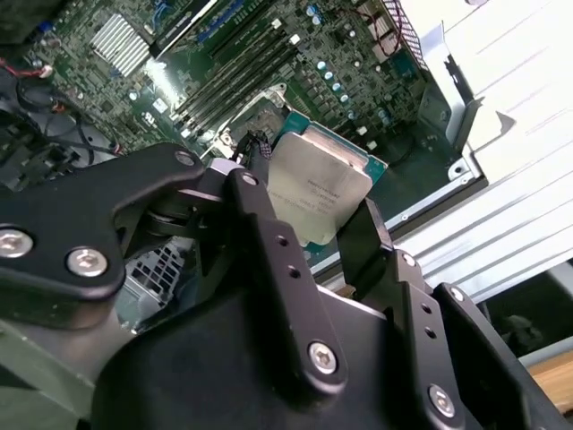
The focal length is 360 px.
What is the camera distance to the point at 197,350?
0.062 m

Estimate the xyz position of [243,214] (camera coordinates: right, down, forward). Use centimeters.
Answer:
(-1.1, 0.1, 9.7)

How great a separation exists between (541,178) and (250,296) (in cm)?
49.1

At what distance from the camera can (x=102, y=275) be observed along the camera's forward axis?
0.206 ft

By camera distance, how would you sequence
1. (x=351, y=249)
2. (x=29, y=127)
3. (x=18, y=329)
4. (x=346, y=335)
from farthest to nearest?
(x=29, y=127)
(x=351, y=249)
(x=346, y=335)
(x=18, y=329)

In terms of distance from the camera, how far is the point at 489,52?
0.369 meters

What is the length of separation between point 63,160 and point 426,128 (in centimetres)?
35.7

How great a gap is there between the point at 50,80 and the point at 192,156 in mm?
358

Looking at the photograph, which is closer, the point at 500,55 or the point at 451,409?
the point at 451,409

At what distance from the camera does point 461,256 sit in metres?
0.502

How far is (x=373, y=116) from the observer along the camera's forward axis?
38.4cm

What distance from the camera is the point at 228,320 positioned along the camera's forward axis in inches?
2.78

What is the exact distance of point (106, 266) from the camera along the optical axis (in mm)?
65

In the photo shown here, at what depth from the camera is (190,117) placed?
383 mm

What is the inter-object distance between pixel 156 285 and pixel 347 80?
320 millimetres

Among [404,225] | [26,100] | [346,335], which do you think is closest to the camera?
[346,335]

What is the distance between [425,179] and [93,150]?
1.133 feet

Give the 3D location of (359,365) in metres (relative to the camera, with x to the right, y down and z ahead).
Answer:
(0.016, 0.033, 0.076)

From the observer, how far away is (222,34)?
0.346 m

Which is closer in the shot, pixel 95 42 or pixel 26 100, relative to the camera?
pixel 95 42

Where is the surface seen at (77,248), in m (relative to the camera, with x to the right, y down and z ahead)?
(-0.038, 0.007, 0.065)

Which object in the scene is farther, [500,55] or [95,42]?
[500,55]

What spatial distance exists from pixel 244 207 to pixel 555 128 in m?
0.459
